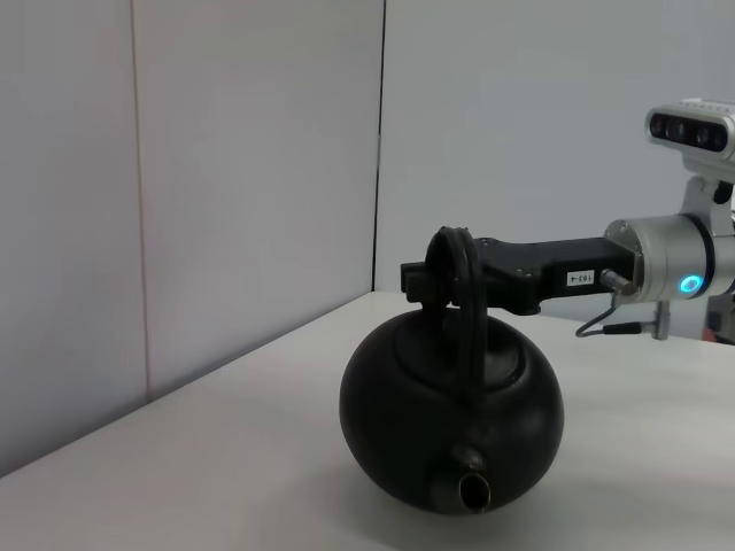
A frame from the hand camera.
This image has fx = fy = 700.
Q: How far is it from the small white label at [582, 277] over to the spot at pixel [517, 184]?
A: Close to 42.7cm.
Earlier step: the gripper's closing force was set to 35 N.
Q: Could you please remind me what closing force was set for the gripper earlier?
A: 35 N
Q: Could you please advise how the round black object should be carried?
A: Please grip it firmly by its top handle and keep it level so that nothing spills from the spout.
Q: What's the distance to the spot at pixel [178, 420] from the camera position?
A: It's roughly 54.6cm from the lens.
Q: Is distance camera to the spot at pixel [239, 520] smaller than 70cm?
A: yes
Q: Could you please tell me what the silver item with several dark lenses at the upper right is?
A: A camera module
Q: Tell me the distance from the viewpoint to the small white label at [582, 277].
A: That's 43.4cm.
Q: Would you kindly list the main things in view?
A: Black kettle, robot arm with gripper, camera, white table, pale wall panels
